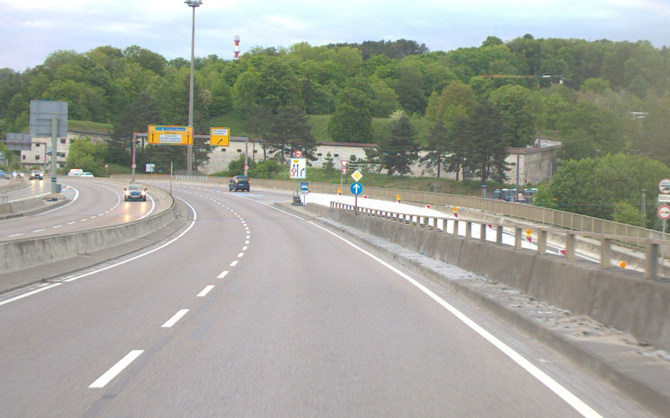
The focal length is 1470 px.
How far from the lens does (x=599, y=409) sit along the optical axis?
11.0 metres

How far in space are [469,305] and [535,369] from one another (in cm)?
849

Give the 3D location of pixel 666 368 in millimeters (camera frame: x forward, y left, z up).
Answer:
(12181, -2746, -1317)

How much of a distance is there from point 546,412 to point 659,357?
2475 millimetres

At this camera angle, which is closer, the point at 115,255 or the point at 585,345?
the point at 585,345

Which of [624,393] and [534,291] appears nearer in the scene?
[624,393]

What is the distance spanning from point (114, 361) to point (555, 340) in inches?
186

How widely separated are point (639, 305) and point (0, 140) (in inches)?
2624

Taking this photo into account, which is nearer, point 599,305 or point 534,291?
point 599,305

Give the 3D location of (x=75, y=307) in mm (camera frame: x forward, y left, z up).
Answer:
(20993, 3702, -1396)

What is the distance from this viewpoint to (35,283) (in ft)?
84.9

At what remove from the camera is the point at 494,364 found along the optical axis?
46.0 ft

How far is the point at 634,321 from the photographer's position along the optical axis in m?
15.1

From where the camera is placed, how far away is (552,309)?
1861 cm

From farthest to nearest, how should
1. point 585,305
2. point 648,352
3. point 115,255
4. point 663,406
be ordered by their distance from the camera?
point 115,255
point 585,305
point 648,352
point 663,406

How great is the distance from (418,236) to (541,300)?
24.9 meters

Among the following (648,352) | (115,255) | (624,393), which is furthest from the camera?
(115,255)

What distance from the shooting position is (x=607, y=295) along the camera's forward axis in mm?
16716

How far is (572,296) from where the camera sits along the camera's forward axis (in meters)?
18.9

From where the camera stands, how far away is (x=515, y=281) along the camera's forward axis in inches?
945

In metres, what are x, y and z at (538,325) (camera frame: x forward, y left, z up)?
(17.11, -2.36, -1.34)

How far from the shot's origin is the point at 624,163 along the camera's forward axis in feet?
198

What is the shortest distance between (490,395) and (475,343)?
4361 millimetres
